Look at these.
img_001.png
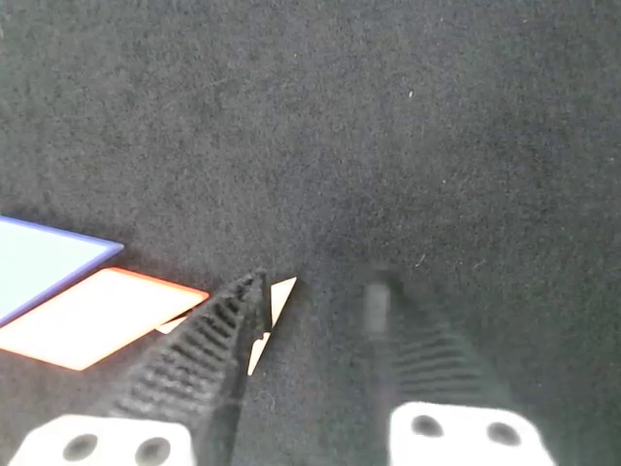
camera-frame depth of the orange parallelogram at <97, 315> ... 15 centimetres
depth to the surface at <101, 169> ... 15 centimetres
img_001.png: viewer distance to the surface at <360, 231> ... 15 centimetres
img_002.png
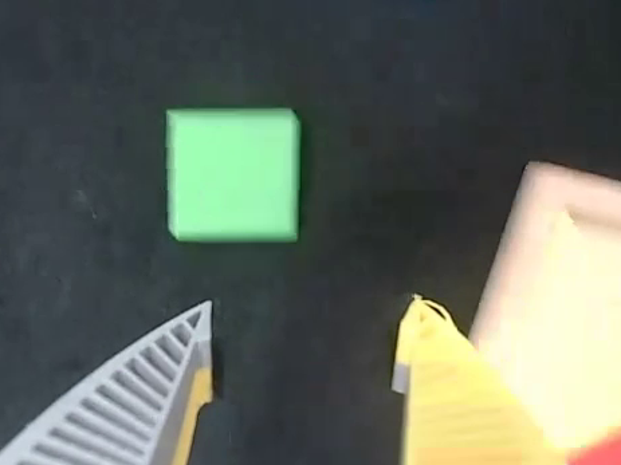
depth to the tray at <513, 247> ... 19 centimetres
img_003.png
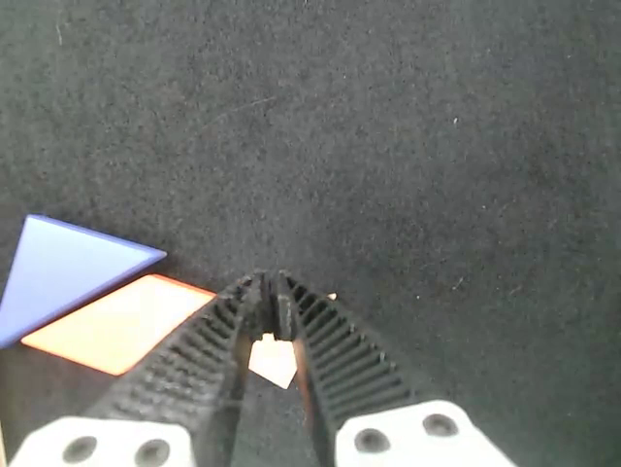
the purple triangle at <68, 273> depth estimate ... 15 centimetres
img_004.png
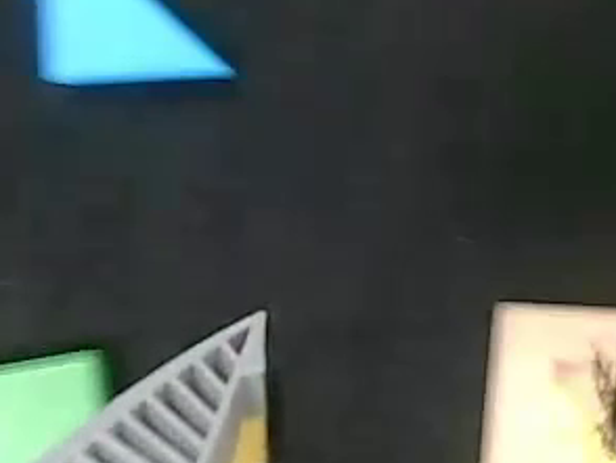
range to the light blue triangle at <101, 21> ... 18 centimetres
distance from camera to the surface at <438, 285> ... 19 centimetres
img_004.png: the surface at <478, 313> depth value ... 19 centimetres
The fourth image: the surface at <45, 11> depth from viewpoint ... 18 centimetres
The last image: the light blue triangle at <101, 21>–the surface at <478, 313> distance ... 9 centimetres
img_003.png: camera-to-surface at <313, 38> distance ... 16 centimetres
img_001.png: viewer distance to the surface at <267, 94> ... 15 centimetres
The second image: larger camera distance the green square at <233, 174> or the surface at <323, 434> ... the surface at <323, 434>
